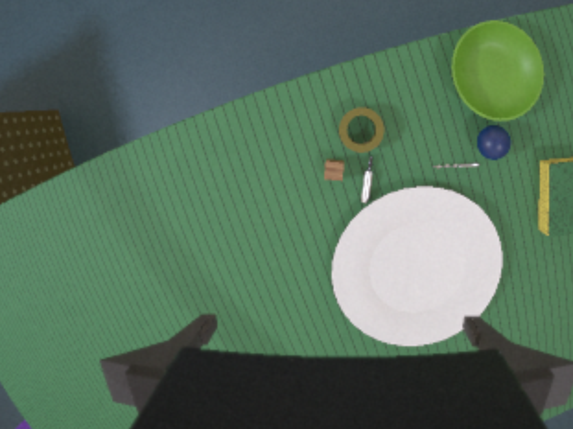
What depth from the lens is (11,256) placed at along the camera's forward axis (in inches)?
22.11

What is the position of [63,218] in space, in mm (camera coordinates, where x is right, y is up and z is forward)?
(-330, -12, 521)

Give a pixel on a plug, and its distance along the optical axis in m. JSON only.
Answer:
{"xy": [367, 183], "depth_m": 0.432}

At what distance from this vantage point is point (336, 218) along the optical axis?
45.8 centimetres

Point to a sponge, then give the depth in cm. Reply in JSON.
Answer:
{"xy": [564, 196], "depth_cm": 37.8}

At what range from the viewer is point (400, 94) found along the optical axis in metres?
0.411

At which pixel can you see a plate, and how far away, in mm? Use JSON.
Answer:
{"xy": [417, 266], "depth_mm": 455}

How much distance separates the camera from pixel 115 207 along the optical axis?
1.643 feet

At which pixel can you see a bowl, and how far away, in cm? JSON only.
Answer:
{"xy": [498, 70], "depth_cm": 38.1}

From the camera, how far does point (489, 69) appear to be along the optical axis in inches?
15.06

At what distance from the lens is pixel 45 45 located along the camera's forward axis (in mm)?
1168

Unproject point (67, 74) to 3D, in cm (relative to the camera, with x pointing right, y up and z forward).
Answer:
(-78.7, 46.2, 118.1)

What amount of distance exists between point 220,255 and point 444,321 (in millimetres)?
297

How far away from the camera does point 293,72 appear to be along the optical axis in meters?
1.072

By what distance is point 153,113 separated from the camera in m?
1.166

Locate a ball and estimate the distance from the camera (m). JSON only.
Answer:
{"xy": [492, 142], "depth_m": 0.372}

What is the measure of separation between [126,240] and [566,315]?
0.624 meters

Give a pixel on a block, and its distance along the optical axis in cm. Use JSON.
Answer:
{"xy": [334, 170], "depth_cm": 42.4}
